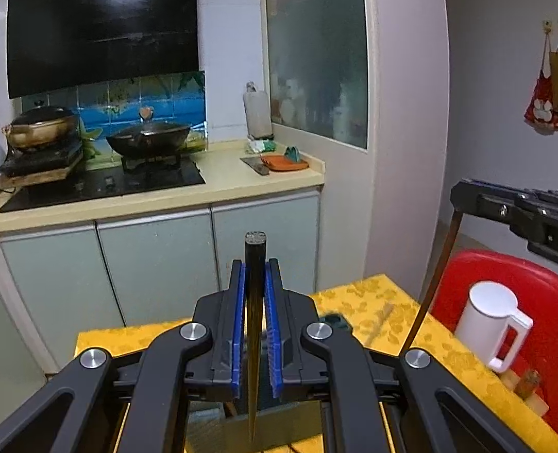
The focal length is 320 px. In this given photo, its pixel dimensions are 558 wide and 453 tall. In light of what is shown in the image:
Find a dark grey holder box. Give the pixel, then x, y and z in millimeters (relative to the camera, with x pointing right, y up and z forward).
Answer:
(217,436), at (-60, -232, 288)

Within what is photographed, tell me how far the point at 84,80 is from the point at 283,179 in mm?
894

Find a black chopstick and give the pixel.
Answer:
[254,345]

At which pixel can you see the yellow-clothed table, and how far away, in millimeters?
(369, 298), 635 millimeters

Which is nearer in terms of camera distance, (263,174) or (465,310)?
(465,310)

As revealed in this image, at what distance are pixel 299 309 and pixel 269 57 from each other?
4.873 ft

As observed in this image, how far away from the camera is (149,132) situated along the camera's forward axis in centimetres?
94.4

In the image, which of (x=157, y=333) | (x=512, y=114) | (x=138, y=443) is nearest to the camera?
(x=138, y=443)

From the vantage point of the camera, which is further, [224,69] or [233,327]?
[224,69]

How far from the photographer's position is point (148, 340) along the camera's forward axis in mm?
516

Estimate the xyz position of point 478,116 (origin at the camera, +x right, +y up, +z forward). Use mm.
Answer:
(1358, 684, 1725)

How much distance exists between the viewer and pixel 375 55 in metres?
0.693

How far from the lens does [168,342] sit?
0.236 ft

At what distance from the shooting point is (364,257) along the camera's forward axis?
3.079 feet

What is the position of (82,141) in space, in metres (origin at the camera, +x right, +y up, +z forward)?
(-0.881, 0.366, 1.195)

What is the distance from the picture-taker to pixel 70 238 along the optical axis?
82.4cm

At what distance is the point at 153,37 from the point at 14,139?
679mm

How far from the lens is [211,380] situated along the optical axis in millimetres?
65

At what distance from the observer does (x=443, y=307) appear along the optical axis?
0.847 metres

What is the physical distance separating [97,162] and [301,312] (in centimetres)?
140.9
